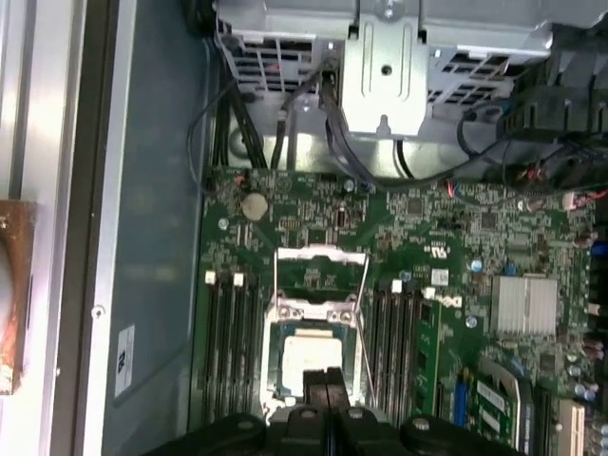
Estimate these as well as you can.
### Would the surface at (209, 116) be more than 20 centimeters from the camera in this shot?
yes

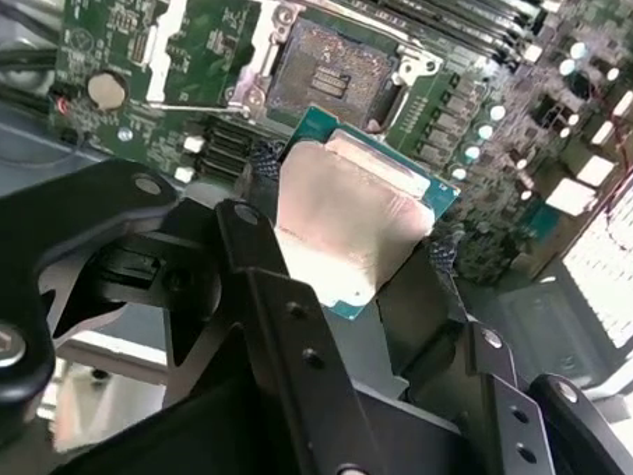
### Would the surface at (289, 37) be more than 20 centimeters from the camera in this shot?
yes

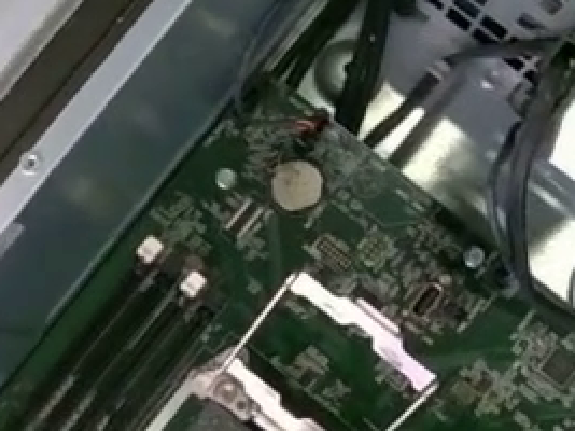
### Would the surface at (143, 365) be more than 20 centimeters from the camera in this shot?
yes

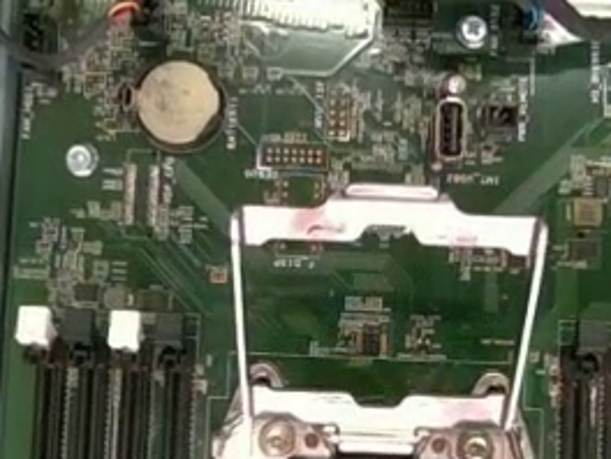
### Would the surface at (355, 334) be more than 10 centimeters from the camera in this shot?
yes

